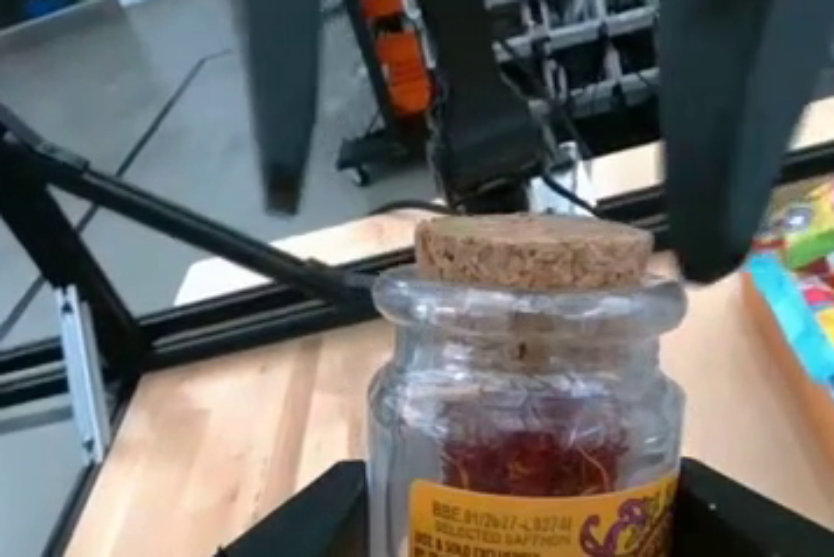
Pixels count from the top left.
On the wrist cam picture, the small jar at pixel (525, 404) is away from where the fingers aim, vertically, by 0.022 metres up.
